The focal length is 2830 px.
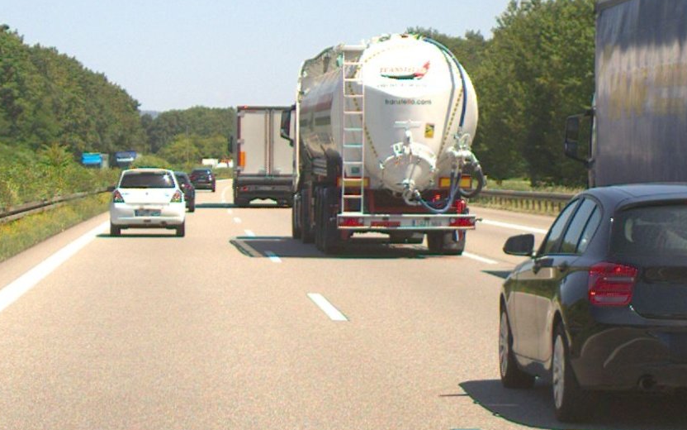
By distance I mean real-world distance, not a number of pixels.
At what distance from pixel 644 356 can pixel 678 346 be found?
0.19 m

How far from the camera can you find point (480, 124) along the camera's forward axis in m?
46.8

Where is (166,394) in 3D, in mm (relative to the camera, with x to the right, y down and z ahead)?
(-1174, 1188, 18790)

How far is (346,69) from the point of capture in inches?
2214

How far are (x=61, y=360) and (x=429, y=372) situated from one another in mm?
3091

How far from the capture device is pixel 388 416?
688 inches

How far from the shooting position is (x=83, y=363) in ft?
70.2

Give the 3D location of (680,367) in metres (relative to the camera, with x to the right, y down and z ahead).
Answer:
(1.80, 0.81, 15.23)

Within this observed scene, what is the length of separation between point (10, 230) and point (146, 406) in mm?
32072

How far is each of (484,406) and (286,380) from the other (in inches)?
91.9

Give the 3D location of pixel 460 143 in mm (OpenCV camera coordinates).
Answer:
(1930, -1179, 46951)

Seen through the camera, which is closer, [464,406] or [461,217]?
[464,406]

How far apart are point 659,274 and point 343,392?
4.53 meters

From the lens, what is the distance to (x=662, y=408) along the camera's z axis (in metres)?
15.2

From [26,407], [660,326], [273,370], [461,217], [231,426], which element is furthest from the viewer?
[461,217]

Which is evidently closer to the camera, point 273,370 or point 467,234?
point 273,370

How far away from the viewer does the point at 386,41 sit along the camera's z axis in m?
47.0

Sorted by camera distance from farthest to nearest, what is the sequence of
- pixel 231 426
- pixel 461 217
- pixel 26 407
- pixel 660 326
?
pixel 461 217 > pixel 26 407 > pixel 231 426 > pixel 660 326

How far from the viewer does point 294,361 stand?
2225 cm

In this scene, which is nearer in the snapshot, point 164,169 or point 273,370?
point 273,370

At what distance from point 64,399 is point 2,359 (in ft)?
12.0

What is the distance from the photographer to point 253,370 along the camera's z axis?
2102cm

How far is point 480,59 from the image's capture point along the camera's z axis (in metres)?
46.9
